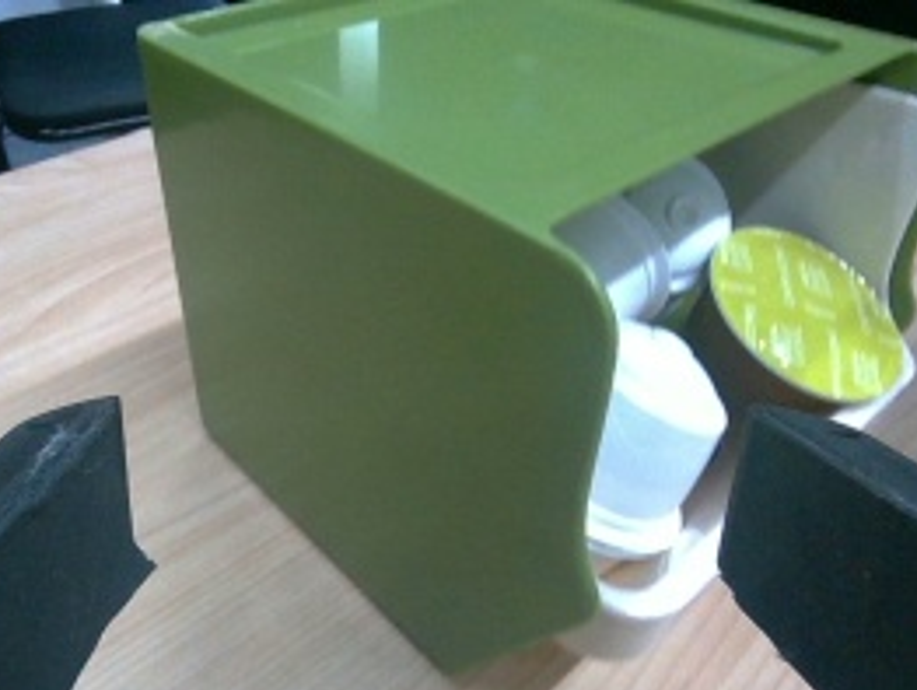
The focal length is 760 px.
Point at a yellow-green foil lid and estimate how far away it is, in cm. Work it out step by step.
Pixel: (803, 309)
Opposite edges: (728, 237), (884, 393)
Size in the image = sqrt((884 - 728)^2 + (393 - 237)^2) = 221 px
Real size: about 5.2 cm
Depth = focal length * real size / size in the image = 760 * 5.2 / 221 = 17.9 cm
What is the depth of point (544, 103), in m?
0.158
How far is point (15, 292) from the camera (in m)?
0.321
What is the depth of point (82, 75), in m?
0.963
